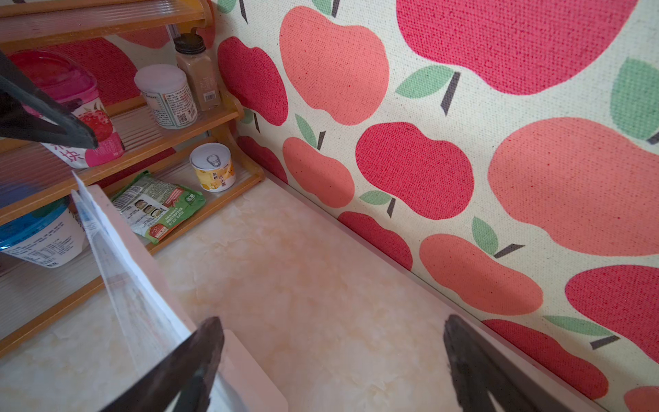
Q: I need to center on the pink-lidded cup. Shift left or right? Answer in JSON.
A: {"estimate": "left"}
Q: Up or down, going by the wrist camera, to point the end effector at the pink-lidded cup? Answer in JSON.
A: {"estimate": "up"}
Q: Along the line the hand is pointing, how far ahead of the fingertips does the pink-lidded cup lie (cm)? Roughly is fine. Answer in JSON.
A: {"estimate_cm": 22}
